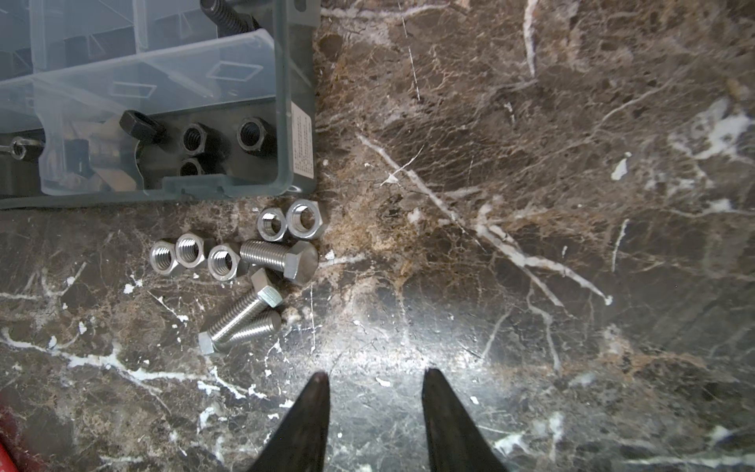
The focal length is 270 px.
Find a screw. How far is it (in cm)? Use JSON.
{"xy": [295, 261], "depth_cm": 16.0}
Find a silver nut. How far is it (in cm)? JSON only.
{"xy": [302, 205], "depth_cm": 17.1}
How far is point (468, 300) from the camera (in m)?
0.163
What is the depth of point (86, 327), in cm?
22.8
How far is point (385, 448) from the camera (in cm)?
17.8
